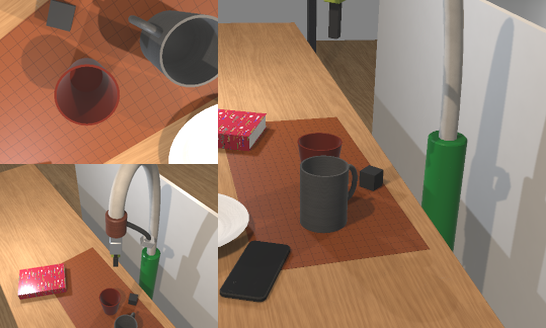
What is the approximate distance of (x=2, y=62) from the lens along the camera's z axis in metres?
0.381

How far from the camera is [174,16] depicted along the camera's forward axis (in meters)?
0.318

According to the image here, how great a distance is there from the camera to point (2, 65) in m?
0.383

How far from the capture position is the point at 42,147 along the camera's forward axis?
0.436 m

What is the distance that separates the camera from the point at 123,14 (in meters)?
0.379

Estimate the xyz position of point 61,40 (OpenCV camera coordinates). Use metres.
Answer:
(-0.075, -0.064, 0.381)

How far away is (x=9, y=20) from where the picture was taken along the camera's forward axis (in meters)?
0.364

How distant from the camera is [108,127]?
0.435 metres

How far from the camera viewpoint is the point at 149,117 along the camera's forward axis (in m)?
0.437

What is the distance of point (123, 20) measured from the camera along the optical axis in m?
0.382
